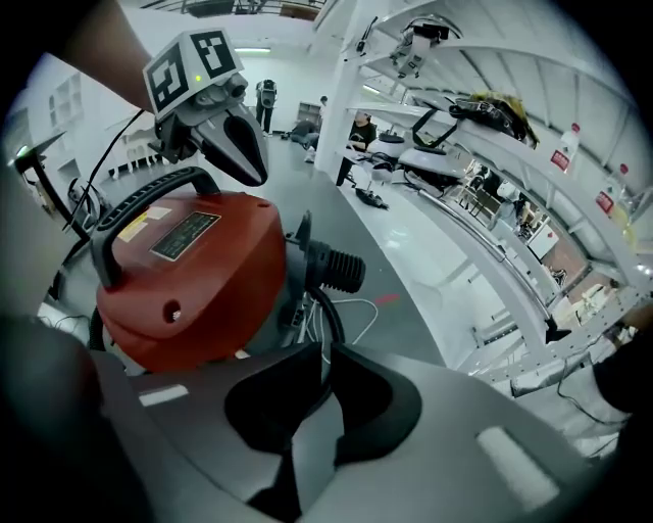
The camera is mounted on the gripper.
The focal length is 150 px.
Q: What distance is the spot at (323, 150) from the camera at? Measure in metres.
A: 1.389
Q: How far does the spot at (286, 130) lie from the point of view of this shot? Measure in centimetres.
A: 332.5
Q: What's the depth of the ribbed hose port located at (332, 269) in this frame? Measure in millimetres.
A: 183
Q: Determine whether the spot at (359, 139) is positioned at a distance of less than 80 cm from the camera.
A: No
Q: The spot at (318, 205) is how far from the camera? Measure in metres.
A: 1.032
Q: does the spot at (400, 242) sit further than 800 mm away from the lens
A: Yes
